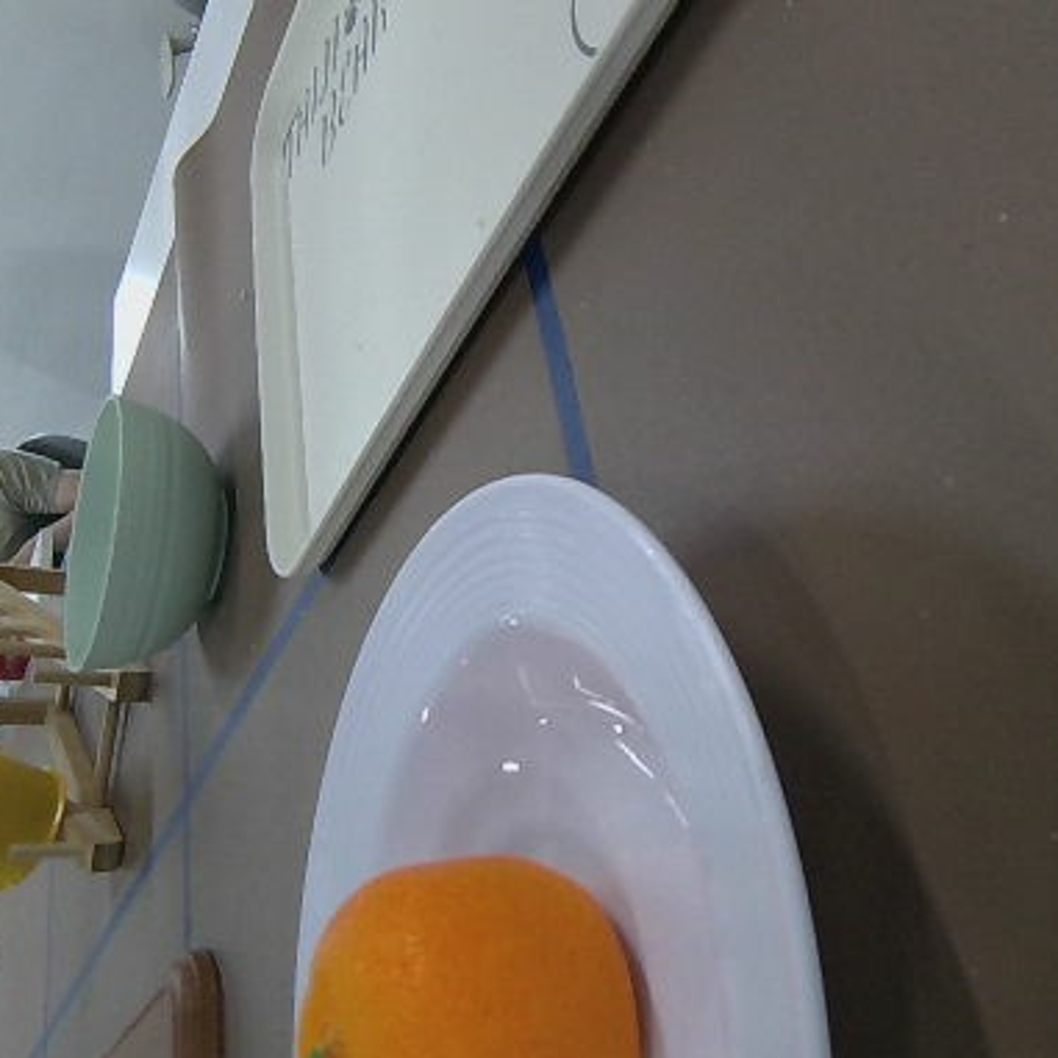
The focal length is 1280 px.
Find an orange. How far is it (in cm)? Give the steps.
Position in the image: (470, 1028)
Endpoints: (304, 1005), (634, 1005)
Span in the image = 634 - 304 = 330 px
Actual span ≈ 6.6 cm
Distance from the camera = focal length × actual span / span in the image = 1280 × 6.6 / 330 = 25.6 cm
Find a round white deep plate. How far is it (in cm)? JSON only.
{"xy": [545, 709], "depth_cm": 27.8}
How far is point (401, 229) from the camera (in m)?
0.454
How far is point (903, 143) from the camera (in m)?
0.230
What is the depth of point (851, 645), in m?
0.226
